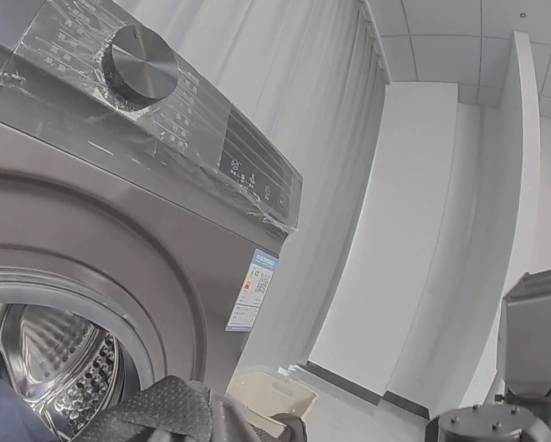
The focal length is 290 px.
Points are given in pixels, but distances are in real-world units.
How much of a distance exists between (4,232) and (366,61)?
2838mm

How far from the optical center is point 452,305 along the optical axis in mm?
2310

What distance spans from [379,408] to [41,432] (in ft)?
7.940

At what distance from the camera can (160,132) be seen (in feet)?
0.681

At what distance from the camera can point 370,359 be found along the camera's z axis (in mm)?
2253

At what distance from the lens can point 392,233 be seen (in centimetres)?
254.7

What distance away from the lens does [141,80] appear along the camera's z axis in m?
0.176

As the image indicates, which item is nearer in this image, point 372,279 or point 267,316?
point 267,316

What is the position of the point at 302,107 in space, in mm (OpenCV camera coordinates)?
(162, -610, 1550)

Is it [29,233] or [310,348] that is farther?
[310,348]

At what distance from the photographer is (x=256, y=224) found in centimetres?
35.4

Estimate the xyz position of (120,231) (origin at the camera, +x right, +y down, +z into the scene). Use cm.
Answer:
(-12.3, 0.7, 20.9)

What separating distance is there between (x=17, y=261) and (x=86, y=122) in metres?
0.110

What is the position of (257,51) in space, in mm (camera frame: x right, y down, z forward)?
(-47, -723, 1160)

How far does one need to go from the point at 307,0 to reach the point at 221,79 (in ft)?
3.031

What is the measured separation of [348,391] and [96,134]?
2.624 m

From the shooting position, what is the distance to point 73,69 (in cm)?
14.2

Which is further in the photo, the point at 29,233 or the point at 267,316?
the point at 267,316

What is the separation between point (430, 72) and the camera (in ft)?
8.883

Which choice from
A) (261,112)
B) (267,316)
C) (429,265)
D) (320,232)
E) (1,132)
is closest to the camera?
(1,132)

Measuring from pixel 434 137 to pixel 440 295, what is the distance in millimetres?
1417

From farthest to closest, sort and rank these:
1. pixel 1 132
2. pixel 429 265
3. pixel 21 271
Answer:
pixel 429 265 → pixel 21 271 → pixel 1 132

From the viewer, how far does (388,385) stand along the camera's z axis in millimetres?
2303
